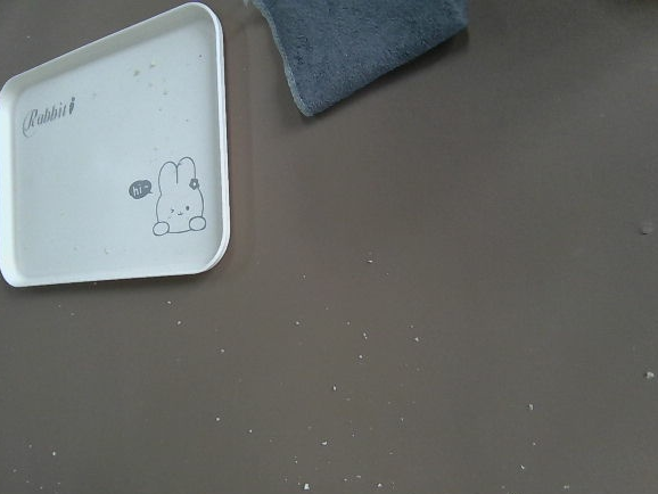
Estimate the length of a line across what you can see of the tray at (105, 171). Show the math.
Real span: about 22.6 cm
Edge pixels: (107, 37), (115, 279)
Apparent span = sqrt((115 - 107)^2 + (279 - 37)^2) = 242 px
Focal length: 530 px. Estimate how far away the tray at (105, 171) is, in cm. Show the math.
Distance = focal length * real span / apparent span = 530 * 22.6 / 242 = 49.5 cm
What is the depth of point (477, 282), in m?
0.321
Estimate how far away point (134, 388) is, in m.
0.473
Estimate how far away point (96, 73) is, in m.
0.505
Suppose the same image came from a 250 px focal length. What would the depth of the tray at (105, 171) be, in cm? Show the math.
Distance = focal length * real span / apparent span = 250 * 22.6 / 242 = 23.3 cm
